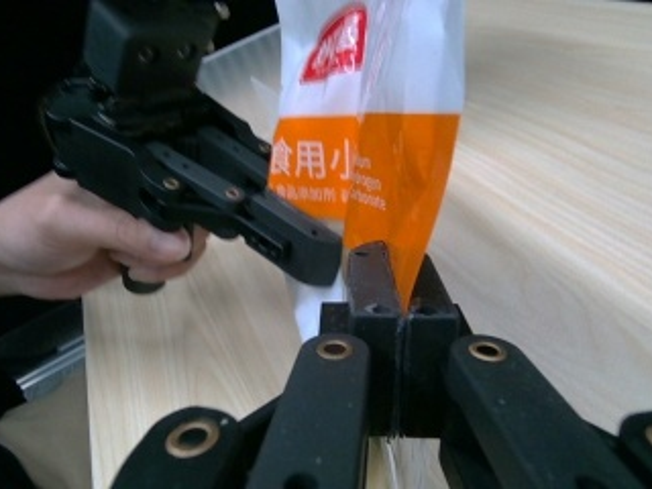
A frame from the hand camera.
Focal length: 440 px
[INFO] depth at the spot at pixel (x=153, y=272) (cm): 23.9
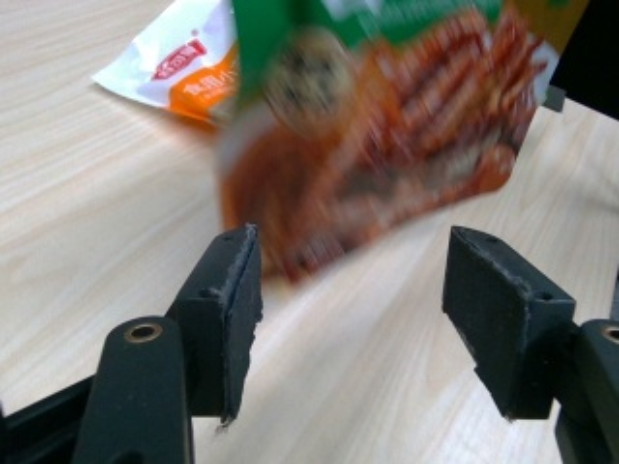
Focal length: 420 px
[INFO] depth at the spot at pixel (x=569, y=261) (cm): 25.7
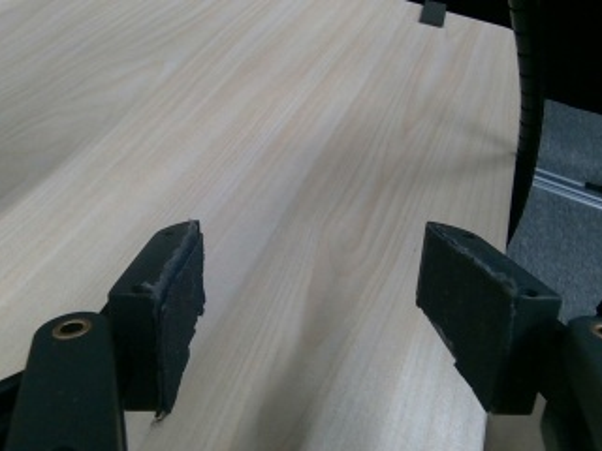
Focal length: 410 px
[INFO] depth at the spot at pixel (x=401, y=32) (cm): 34.3
